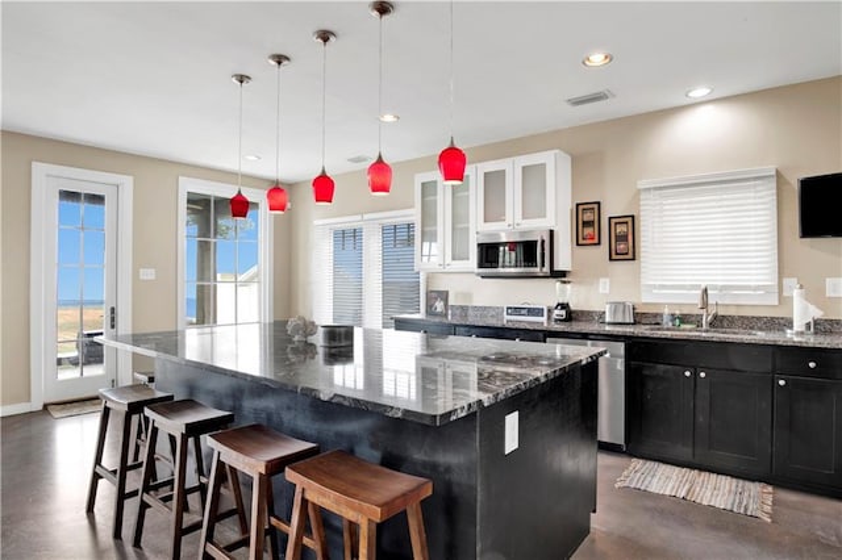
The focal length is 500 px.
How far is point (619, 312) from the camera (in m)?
3.88
